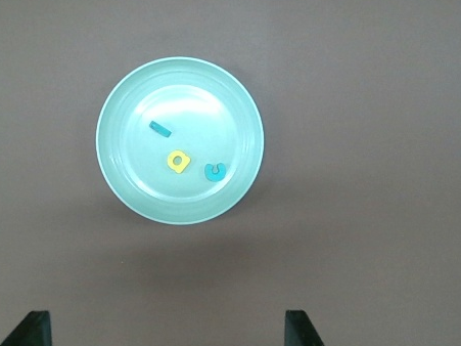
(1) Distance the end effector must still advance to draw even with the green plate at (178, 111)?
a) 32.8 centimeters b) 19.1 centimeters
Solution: a
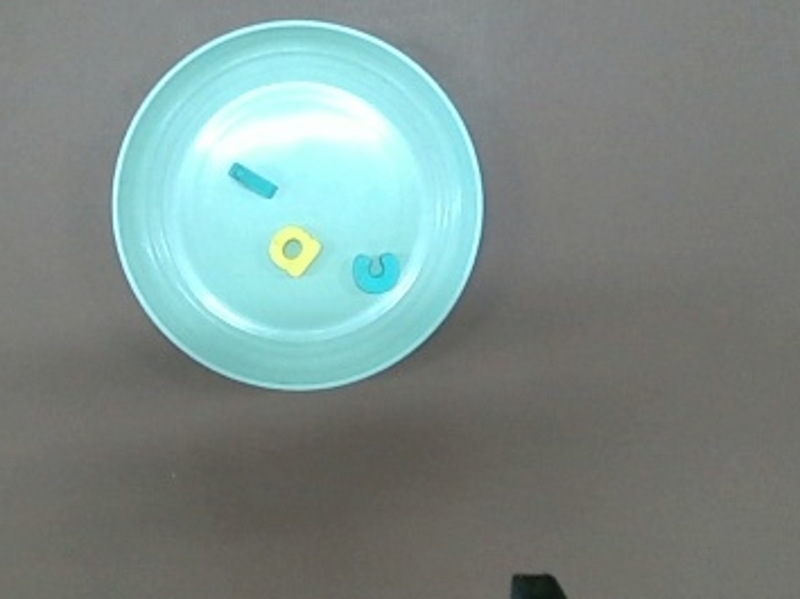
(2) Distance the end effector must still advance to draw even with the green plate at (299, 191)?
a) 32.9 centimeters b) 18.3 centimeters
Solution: a
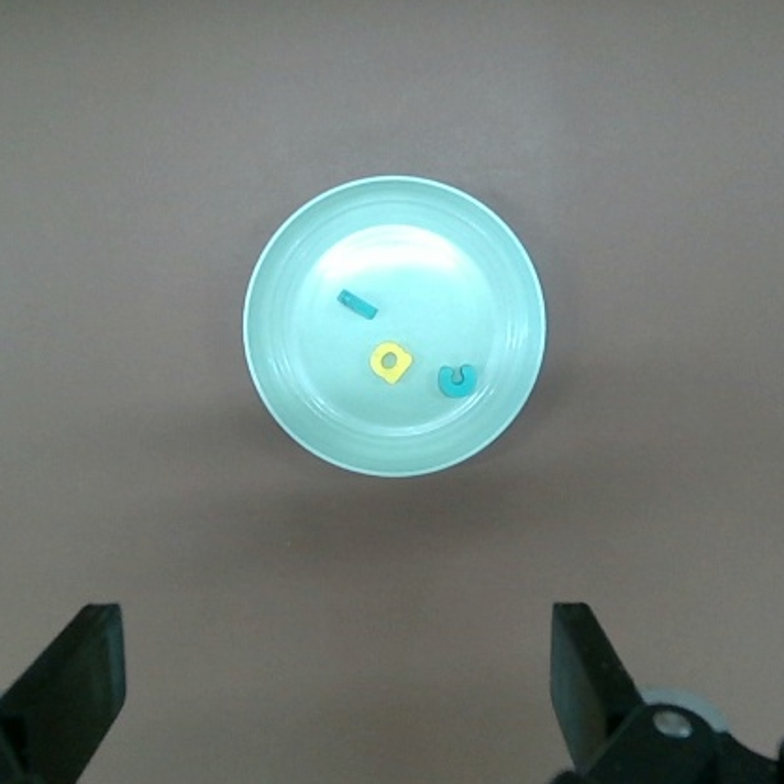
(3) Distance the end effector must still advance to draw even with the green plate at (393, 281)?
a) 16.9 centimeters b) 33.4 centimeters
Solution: b
